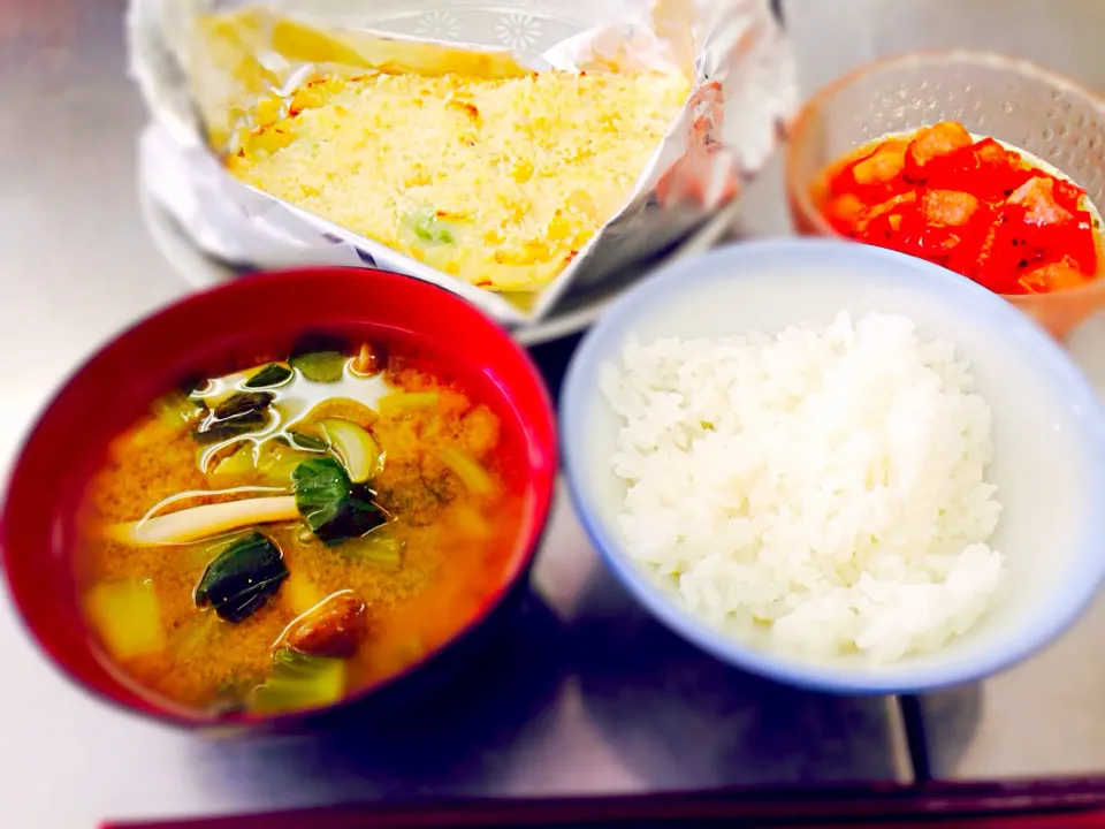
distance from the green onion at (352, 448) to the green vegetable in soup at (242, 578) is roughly 0.04 metres
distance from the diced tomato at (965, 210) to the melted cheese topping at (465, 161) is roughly 0.14 metres
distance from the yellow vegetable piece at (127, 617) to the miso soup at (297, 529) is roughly 0.04 metres
